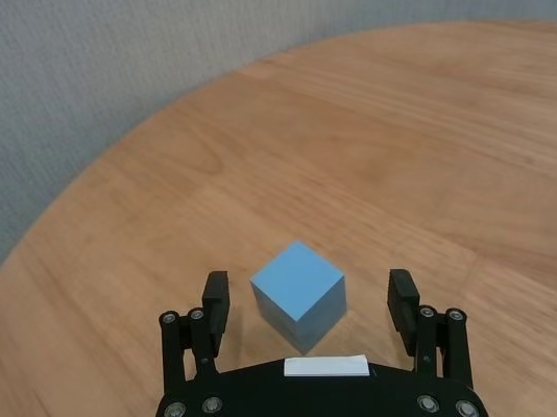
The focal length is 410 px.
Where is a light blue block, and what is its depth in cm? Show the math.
Position in the image: (298, 289)
Endpoints: (270, 262), (333, 325)
Size in the image = √((333 − 270)² + (325 − 262)²) = 89 px
Actual size ≈ 4.1 cm
Distance = focal length × actual size ÷ size in the image = 410 × 4.1 ÷ 89 = 18.9 cm
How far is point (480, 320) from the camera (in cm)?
18.3
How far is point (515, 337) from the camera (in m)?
0.176
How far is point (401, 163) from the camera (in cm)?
26.9
